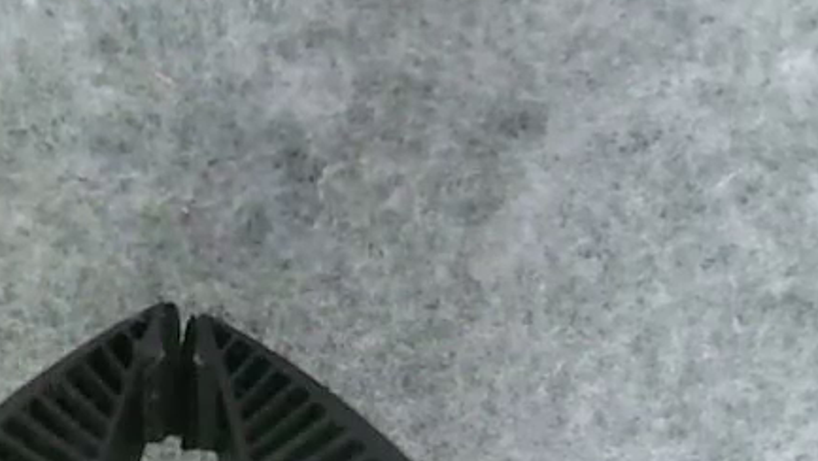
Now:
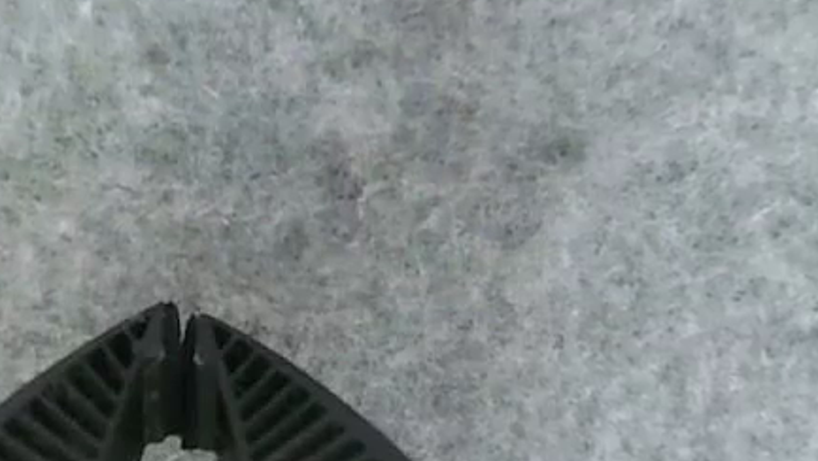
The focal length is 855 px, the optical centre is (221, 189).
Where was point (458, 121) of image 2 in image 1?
[415, 99]
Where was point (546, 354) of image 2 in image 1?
[515, 329]
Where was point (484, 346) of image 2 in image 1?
[452, 324]
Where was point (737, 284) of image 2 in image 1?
[706, 252]
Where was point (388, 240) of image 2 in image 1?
[350, 221]
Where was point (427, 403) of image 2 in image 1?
[397, 383]
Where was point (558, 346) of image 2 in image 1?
[526, 321]
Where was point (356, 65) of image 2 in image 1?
[309, 45]
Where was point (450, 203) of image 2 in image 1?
[411, 181]
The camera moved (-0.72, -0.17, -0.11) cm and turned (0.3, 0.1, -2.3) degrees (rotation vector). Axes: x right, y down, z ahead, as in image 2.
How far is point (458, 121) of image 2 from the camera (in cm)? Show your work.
Match in image 1: (415, 99)
Lens distortion: small
With the camera's turn undone = (415, 99) rotated by (-0.3, -0.1, 2.3) degrees = (417, 111)
Shift in x = 417 - 458 = -41 px
Pixels from centre = 417 - 221 = 196 px
Depth = (focal length * move right - pixels from centre * move ahead) / shift = (855 * (-0.72) - 196 * (-0.11)) / (-41) = (-615.6 - (-21.56)) / (-41) = -594.04 / (-41) = 14.5 cm
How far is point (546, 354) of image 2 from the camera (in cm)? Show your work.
Match in image 1: (515, 329)
Lens distortion: small
With the camera's turn undone = (515, 329) rotated by (-0.3, -0.1, 2.3) degrees = (508, 345)
Shift in x = 508 - 546 = -38 px
Pixels from centre = 508 - 221 = 287 px
Depth = (focal length * move right - pixels from centre * move ahead) / shift = (855 * (-0.72) - 287 * (-0.11)) / (-38) = (-615.6 - (-31.57)) / (-38) = -584.03 / (-38) = 15.4 cm
